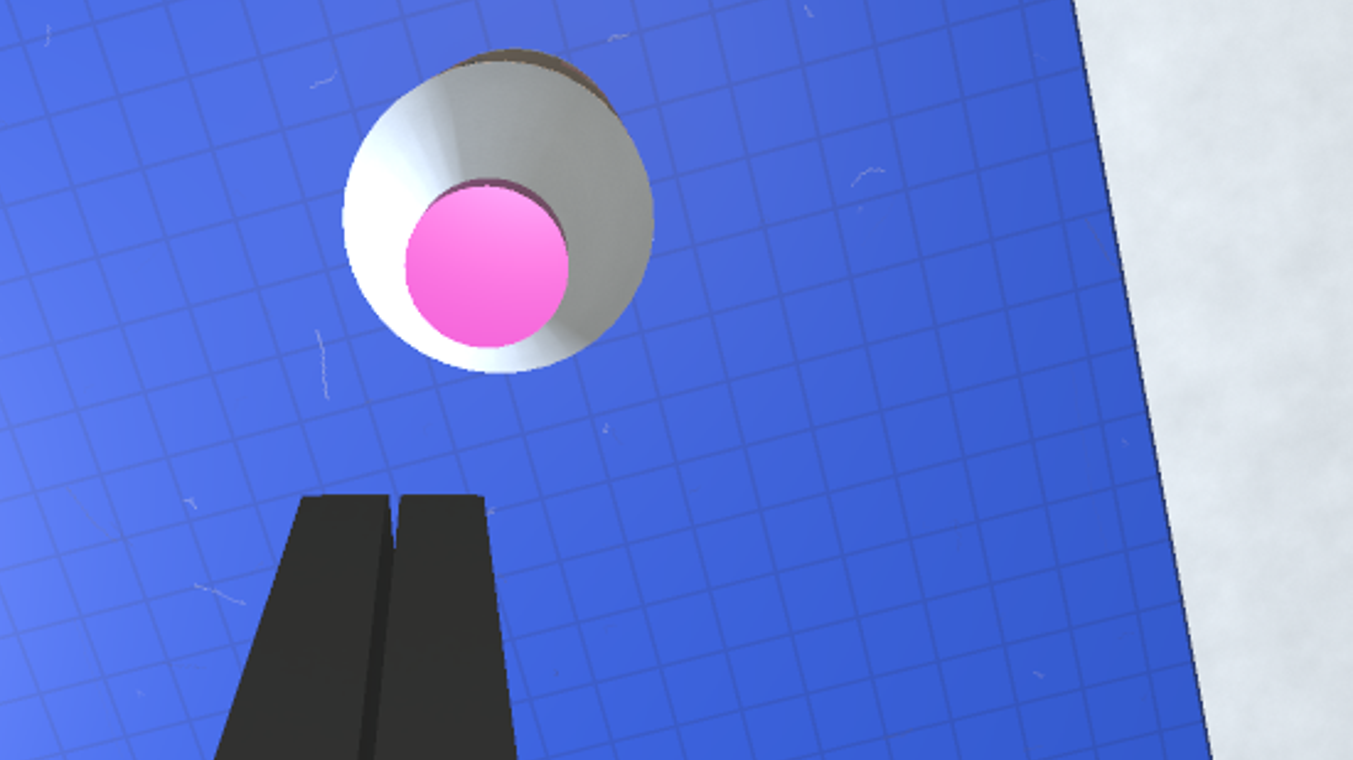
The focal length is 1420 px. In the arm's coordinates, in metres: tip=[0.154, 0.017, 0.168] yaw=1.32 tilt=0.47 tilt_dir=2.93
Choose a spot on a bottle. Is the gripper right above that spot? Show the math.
Bottle: pixel (500, 229)
Going straight down, the gripper lands at: (489, 245)
Offset right in the image ≈ 0.002 m
Offset up in the image ≈ 0.003 m
Image right, in the arm's axes = (cos(yaw), sin(yaw)) = (cos(1.32), sin(1.32)) = (0.248, 0.969)
Image up, in the arm's axes = (-sin(yaw), cos(yaw)) = (-0.969, 0.248)
Move = offset right × image right + offset up × image up = 0.002 × (0.248, 0.969) + 0.003 × (-0.969, 0.248) = (-0.002, 0.003) m
Goal = tip + move = (0.154, 0.017) + (-0.002, 0.003) = (0.152, 0.020) m
Distance to move = √((-0.002)² + 0.003²) = 0.004 m
Lined up (within 0.02 m)? 0.004 < 0.02, so yes
